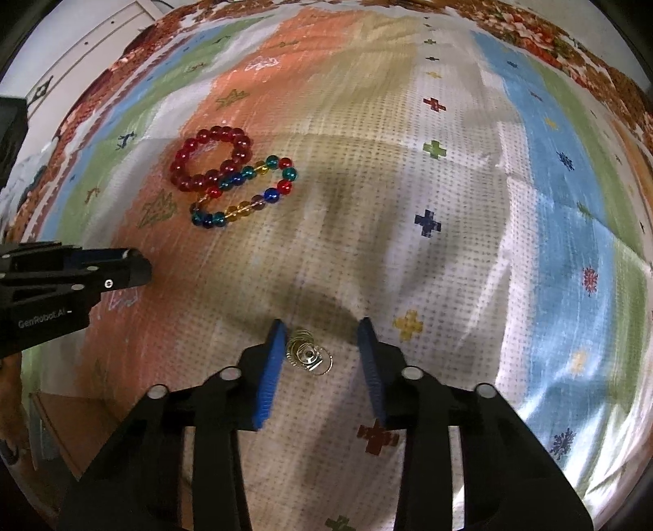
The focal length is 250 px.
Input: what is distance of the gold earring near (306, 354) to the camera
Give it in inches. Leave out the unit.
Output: 4.6
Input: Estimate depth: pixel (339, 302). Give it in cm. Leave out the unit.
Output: 12.4
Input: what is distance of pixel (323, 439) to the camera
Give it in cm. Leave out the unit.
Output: 10.3
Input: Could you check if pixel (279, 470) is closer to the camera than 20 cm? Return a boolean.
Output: True
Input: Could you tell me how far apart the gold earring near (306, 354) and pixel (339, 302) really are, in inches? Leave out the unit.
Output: 1.2
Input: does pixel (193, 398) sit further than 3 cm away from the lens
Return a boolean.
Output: True
